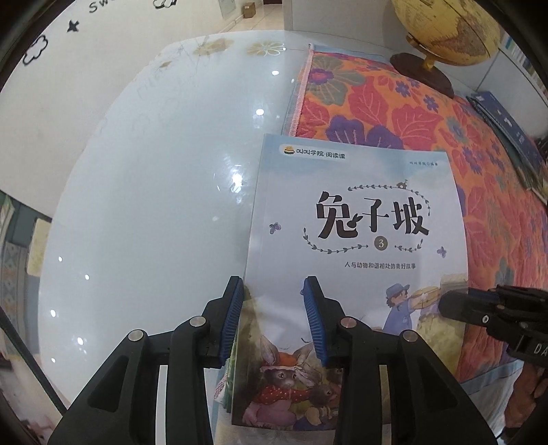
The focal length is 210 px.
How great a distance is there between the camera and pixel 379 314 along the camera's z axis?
11.5cm

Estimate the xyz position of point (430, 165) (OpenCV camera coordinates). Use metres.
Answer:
(0.135, -0.053, 0.135)

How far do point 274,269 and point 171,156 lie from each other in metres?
0.162

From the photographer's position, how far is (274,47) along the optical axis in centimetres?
27.1

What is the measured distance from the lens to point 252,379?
0.359 feet

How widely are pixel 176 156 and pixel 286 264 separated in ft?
0.522

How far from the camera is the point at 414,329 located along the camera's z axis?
0.108 metres

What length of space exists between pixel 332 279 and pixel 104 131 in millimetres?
385

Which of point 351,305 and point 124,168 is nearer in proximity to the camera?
point 351,305

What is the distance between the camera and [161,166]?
0.633 feet

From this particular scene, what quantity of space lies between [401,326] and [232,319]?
0.359 feet

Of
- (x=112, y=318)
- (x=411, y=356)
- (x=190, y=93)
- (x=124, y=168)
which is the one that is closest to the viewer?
(x=411, y=356)

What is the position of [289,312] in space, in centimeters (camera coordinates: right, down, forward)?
(1.1, 5.2, 12.2)

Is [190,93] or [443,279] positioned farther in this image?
[190,93]

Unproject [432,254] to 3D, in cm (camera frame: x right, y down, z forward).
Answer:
(11.8, 2.0, 12.1)

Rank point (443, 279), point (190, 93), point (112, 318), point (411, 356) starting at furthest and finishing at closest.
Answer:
1. point (190, 93)
2. point (112, 318)
3. point (443, 279)
4. point (411, 356)

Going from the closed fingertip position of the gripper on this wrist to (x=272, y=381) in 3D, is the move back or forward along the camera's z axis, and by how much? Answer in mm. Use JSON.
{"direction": "back", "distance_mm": 23}

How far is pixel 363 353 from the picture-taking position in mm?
58

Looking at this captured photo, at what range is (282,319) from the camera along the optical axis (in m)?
0.121

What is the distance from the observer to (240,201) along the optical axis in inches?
6.74

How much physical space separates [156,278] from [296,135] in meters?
0.179

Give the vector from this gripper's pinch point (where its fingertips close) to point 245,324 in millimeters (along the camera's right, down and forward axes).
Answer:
(-16, 26, -10)

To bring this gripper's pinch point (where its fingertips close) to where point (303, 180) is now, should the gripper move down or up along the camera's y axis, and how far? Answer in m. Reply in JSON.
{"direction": "up", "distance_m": 0.069}

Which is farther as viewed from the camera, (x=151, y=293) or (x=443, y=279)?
(x=151, y=293)

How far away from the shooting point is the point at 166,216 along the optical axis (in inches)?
6.80

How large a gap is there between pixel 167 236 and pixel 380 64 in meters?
0.405

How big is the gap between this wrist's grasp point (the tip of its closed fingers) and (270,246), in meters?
0.023
